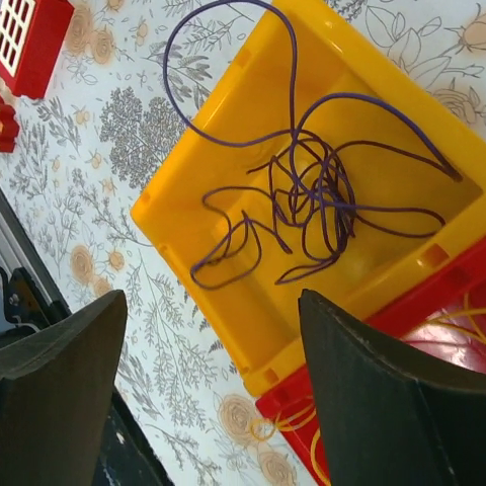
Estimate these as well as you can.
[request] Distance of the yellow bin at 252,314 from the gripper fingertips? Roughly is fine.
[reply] around 11 centimetres
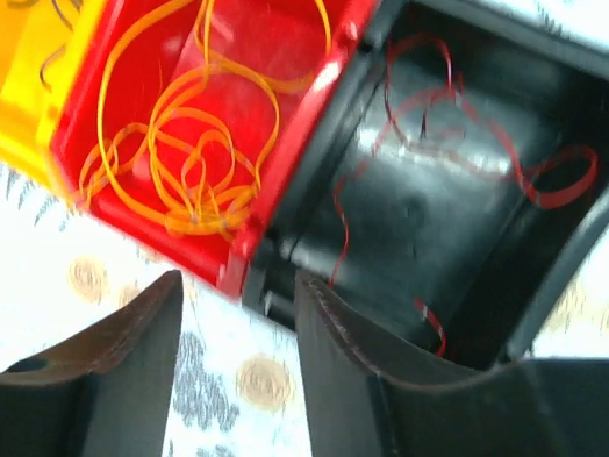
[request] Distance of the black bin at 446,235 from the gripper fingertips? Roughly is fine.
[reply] around 16 centimetres
